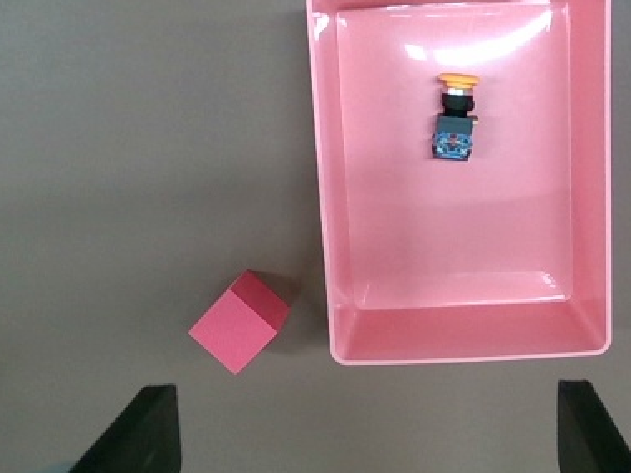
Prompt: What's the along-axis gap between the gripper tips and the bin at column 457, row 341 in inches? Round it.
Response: 15

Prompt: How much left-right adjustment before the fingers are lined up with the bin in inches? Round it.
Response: 2 to the right

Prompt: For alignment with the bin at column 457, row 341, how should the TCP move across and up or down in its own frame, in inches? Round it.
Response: 2 to the right, 6 down

